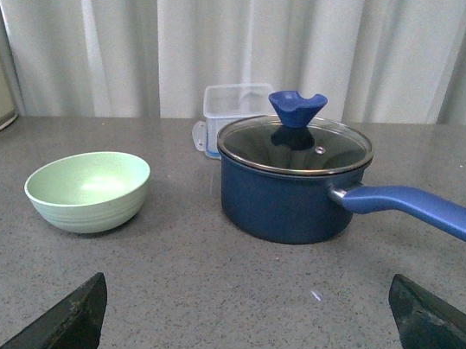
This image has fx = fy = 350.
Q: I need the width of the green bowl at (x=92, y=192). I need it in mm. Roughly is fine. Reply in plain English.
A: The green bowl at (x=92, y=192): about 126 mm.
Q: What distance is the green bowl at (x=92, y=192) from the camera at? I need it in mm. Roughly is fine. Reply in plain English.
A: Roughly 443 mm from the viewpoint.
